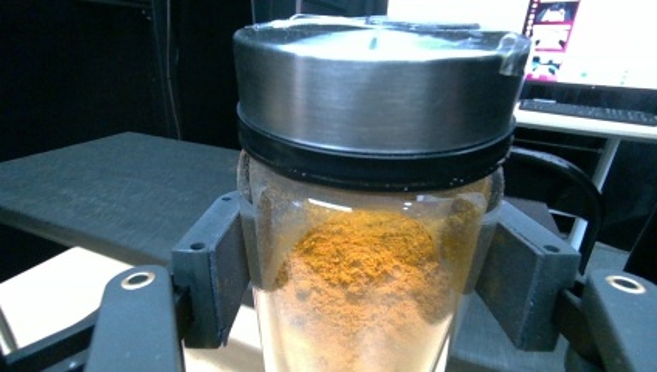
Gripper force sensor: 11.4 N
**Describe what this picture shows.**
A robotic gripper holds a clear jar of orange powder with a metal lid, with tables, a keyboard and a bright screen in the background.

**How far away does point <598, 33> sit from the point where this was shot?**
It's roughly 130.4 cm from the lens.

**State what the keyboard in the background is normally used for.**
It is used for typing text and commands into a computer.

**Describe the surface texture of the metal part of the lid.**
Smooth, shiny brushed metal

**how much deeper in the frame is point <231, 20> than the spice jar at <372, 233>**
114.5 cm more distance.

**point <157, 59> or point <368, 149> nearer to camera**
Point <368, 149> is in front.

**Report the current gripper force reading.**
11.4 N

**How far off is point <126, 124> from whoever took this picture?**
It's roughly 115.0 cm from the lens.

